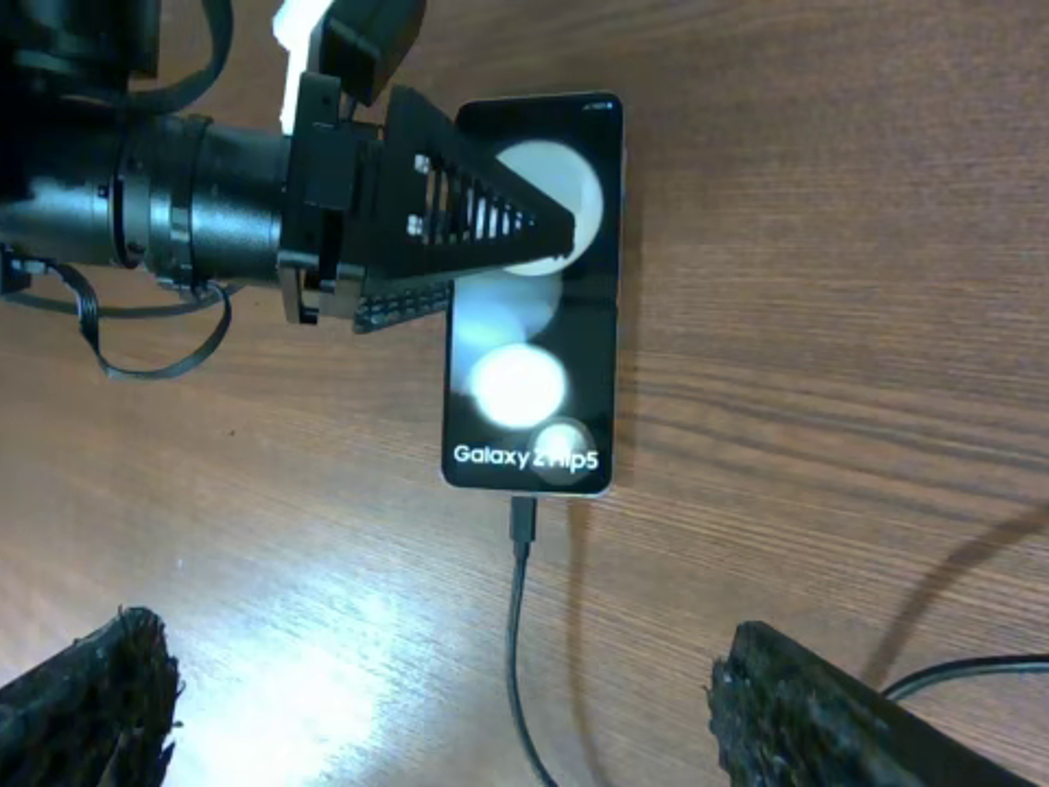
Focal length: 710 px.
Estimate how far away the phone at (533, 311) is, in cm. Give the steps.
Actual size: about 16.7 cm
Endpoints: (526, 493), (542, 97)
Size in pixels = sqrt((542 - 526)^2 + (493 - 97)^2) = 396 px
Distance = focal length * actual size / size in pixels = 710 * 16.7 / 396 = 29.9 cm
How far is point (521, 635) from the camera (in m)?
0.313
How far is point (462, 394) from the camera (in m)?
0.312
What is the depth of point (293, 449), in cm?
41.2
